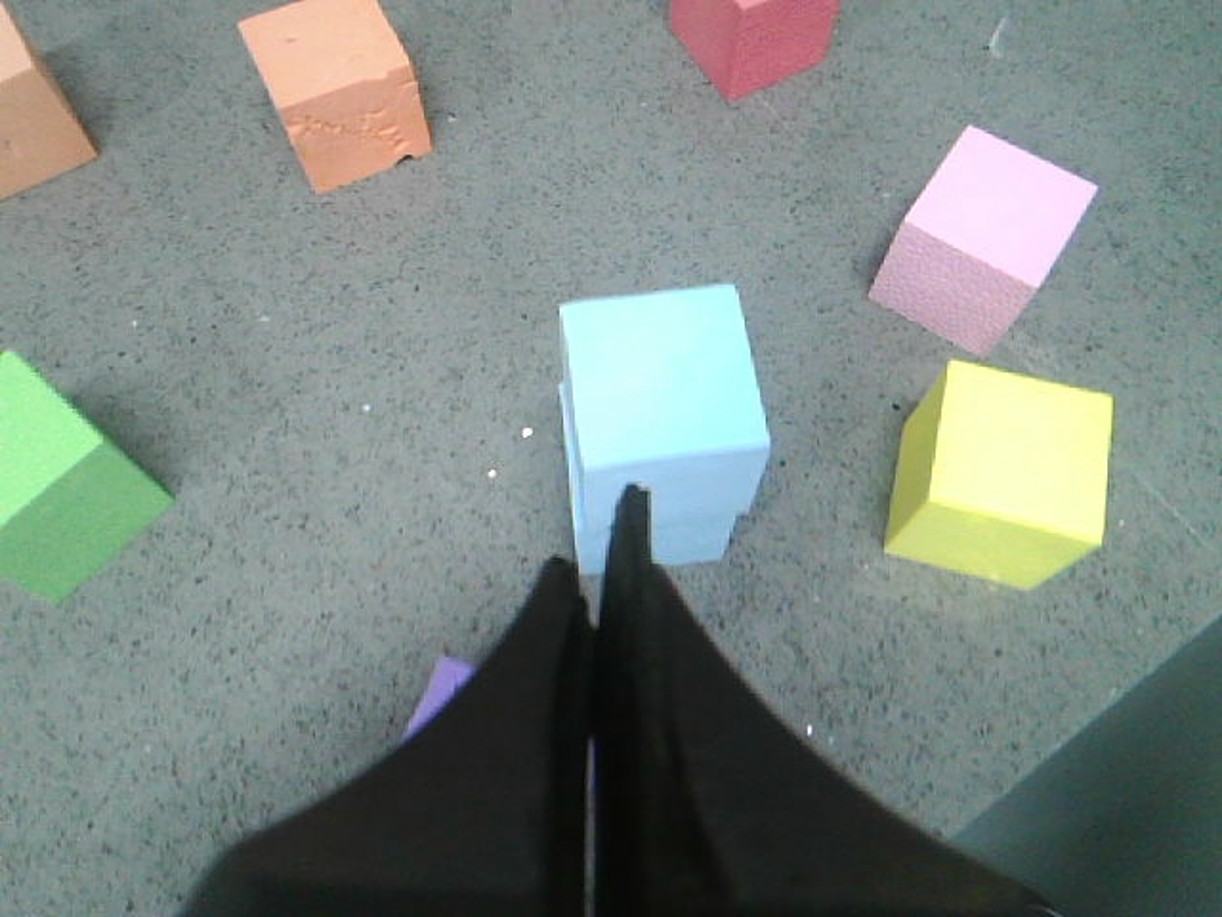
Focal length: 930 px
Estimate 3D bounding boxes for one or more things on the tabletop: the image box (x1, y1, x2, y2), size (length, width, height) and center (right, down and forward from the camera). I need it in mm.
- yellow cube: [884, 361, 1113, 588]; [64, 62, 62]; [146, 9, 368] mm
- pink cube: [869, 126, 1098, 355]; [64, 59, 61]; [160, -91, 412] mm

